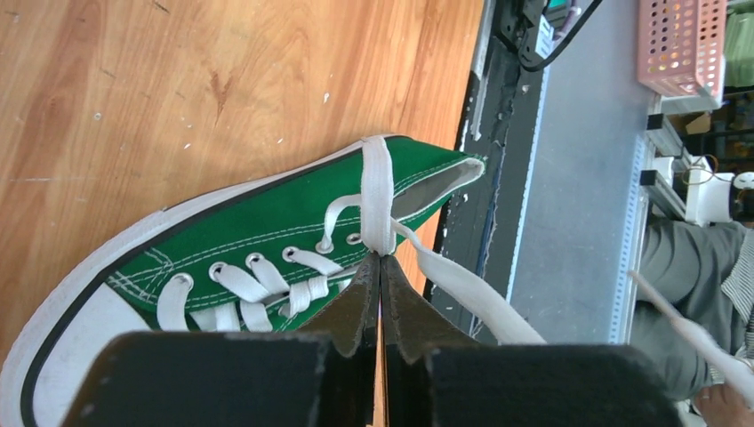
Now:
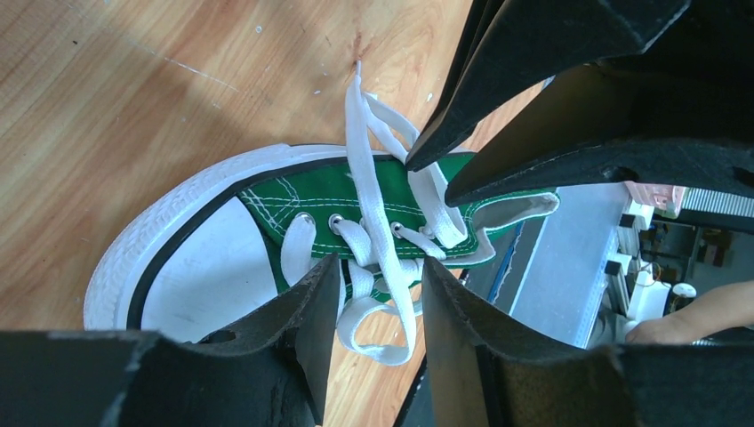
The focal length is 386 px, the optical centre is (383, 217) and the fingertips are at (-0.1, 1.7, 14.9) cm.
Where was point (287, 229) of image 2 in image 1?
[159, 297]
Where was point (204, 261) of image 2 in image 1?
[79, 352]
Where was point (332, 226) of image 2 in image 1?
[213, 275]
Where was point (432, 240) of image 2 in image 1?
[326, 255]
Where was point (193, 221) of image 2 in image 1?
[64, 319]
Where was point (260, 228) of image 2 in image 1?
[131, 304]
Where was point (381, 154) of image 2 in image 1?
[268, 182]
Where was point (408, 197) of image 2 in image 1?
[304, 216]
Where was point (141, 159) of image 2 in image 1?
[25, 271]
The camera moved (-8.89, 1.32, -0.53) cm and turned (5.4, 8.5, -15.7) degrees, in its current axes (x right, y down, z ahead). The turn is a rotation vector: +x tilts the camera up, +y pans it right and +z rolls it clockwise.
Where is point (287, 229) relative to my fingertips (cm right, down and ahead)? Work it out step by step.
Match in image 1: (159, 297)
Lens distortion: small
Corrected for the turn = (159, 297) rotated by (-5.4, -8.5, 15.7) degrees = (49, 265)
Shift in x = 49 - 287 = -238 px
Pixels from centre = 49 - 383 = -334 px
Depth = (focal length * move right - pixels from centre * move ahead) / shift = (386 * (-8.89) - (-334) * (-0.53)) / (-238) = (-3431.54 - 177.02) / (-238) = -3608.56 / (-238) = 15.2 cm
Right of the camera = (x - centre x) * depth / focal length = (287 - 383) * 15.2 / 386 = -3.8 cm
Down from the camera = (y - centre y) * depth / focal length = (229 - 217) * 15.2 / 386 = 0.5 cm
Offset = (right, down, depth) - fingertips = (-3.8, 0.5, 15.2) - (-0.1, 1.7, 14.9) = (-3.7, -1.2, 0.3) cm
Would closing now pinch that exact spot? maybe
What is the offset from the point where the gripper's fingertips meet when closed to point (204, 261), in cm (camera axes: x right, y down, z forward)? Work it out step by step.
Match in image 1: (79, 352)
Lens distortion: small
Corrected for the turn = (79, 352) rotated by (-5.4, -8.5, 15.7) degrees = (-76, 304)
Shift in x = -76 - 204 = -280 px
Pixels from centre = -76 - 383 = -459 px
Depth = (focal length * move right - pixels from centre * move ahead) / shift = (386 * (-8.89) - (-459) * (-0.53)) / (-280) = (-3431.54 - 243.27) / (-280) = -3674.81 / (-280) = 13.1 cm
Right of the camera = (x - centre x) * depth / focal length = (204 - 383) * 13.1 / 386 = -6.1 cm
Down from the camera = (y - centre y) * depth / focal length = (261 - 217) * 13.1 / 386 = 1.5 cm
Offset = (right, down, depth) - fingertips = (-6.1, 1.5, 13.1) - (-0.1, 1.7, 14.9) = (-6.0, -0.2, -1.8) cm
Would closing now pinch that exact spot? no
